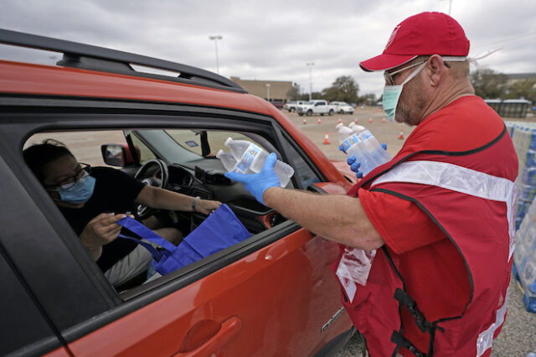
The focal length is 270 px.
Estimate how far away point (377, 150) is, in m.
1.62
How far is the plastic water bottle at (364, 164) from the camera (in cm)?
163.6
